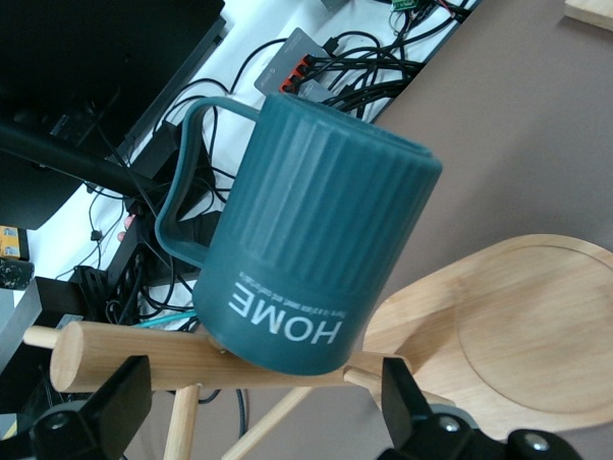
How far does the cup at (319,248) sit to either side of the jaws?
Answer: 2.0 cm to the right.
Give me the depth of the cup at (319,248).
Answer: 13.1 cm.
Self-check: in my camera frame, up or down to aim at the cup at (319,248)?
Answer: Up.
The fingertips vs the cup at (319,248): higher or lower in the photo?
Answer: Lower.
